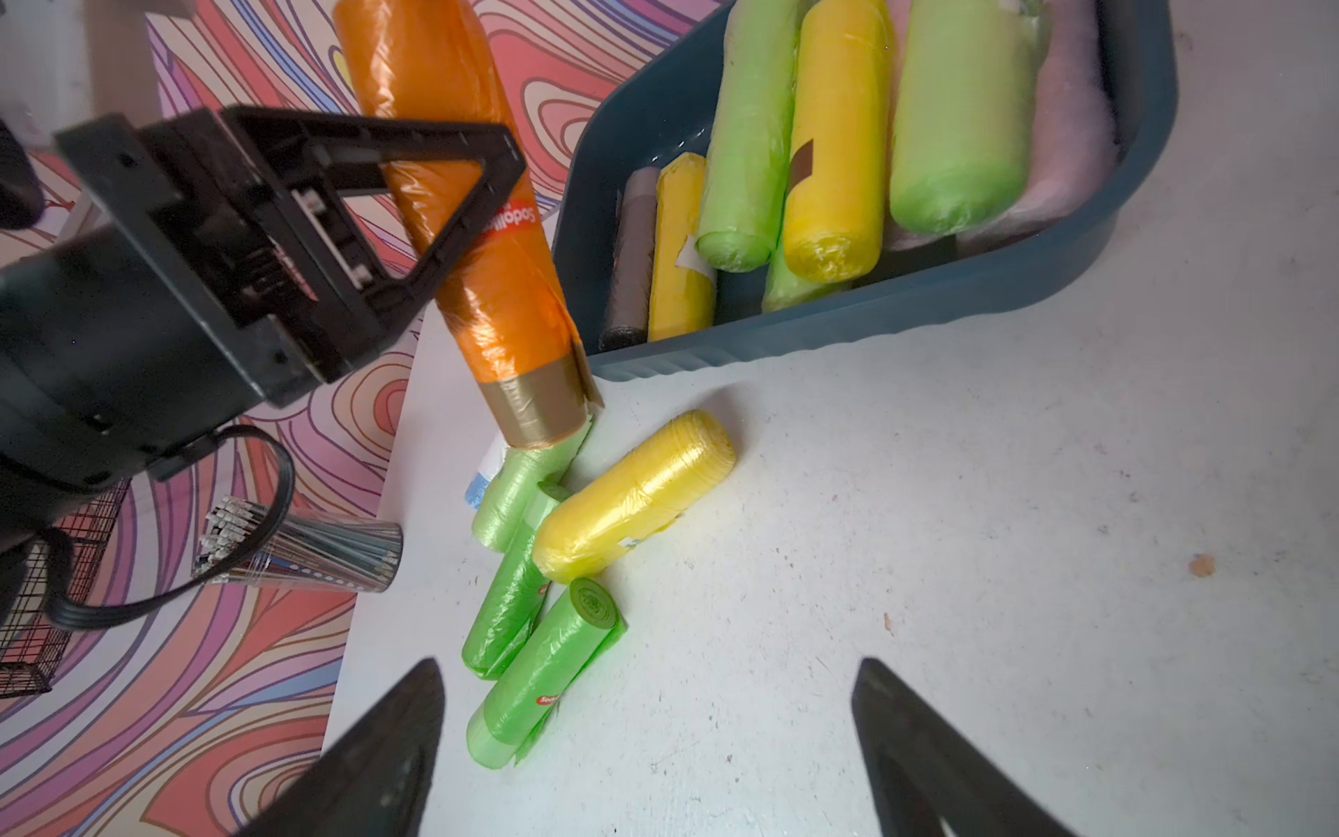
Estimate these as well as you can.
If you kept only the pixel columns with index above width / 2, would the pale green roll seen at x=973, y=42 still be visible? Yes
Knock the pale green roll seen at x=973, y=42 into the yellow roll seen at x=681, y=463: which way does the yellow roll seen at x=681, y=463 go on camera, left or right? Left
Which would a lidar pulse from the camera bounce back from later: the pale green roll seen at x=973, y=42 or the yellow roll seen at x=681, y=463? The yellow roll
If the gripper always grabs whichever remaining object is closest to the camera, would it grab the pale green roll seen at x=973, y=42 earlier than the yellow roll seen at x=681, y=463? Yes
